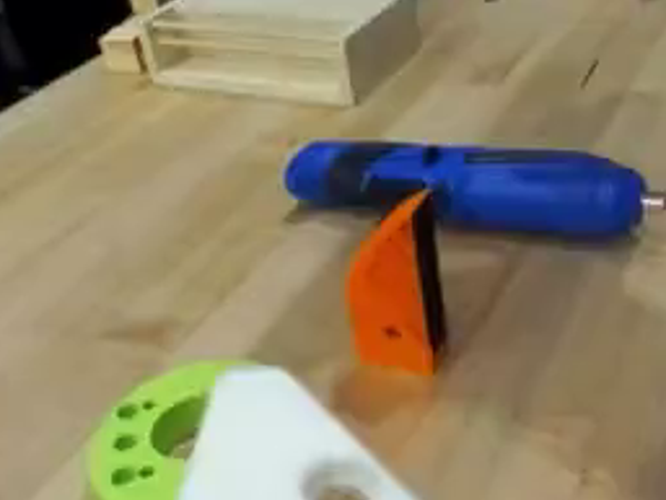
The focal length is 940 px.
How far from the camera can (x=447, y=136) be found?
623mm

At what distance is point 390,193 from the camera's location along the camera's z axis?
0.52 metres

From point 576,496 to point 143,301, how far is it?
259 mm

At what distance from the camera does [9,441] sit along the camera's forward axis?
44.1 cm

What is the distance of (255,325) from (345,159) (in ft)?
0.38

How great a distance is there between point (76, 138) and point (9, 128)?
6.4cm

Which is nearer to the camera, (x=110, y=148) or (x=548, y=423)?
(x=548, y=423)

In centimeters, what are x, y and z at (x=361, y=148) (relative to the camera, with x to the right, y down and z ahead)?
(1.7, -5.8, 54.4)

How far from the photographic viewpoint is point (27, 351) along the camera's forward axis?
0.49m

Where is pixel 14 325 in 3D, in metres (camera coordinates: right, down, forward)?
(-0.163, 0.039, 0.517)

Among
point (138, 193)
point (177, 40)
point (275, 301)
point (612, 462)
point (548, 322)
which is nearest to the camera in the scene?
point (612, 462)

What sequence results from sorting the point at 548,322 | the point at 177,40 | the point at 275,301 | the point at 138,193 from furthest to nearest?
1. the point at 177,40
2. the point at 138,193
3. the point at 275,301
4. the point at 548,322

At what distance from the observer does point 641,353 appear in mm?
417

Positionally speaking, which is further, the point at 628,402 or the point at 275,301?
the point at 275,301

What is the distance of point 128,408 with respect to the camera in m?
0.42

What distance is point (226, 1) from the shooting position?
75.4 cm

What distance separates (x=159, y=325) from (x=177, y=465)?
0.13 m

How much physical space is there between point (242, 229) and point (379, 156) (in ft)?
0.30

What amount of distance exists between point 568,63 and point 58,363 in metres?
0.42

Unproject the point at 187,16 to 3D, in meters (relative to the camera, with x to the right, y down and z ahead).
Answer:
(-0.110, -0.180, 0.747)

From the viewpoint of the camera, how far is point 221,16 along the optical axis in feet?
2.40

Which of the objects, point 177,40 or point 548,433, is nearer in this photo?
point 548,433

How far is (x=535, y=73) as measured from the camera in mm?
681
